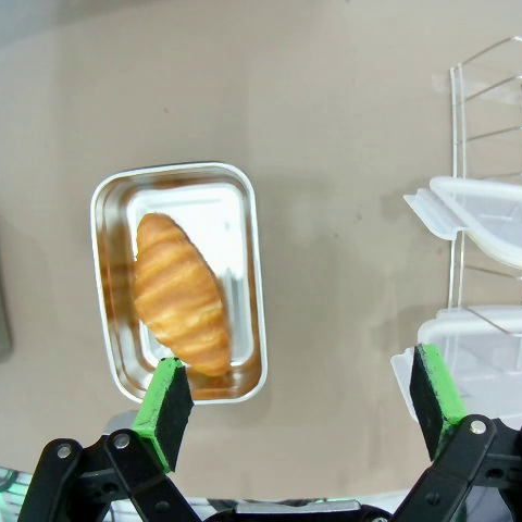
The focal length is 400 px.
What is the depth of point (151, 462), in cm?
8.1
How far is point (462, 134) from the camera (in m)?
0.332
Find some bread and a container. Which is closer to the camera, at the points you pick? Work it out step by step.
Bread: at (179, 305), depth ~ 29.6 cm
Container: at (207, 196), depth ~ 32.7 cm
Depths: 29.6 < 32.7
Answer: bread
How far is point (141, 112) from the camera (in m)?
0.315
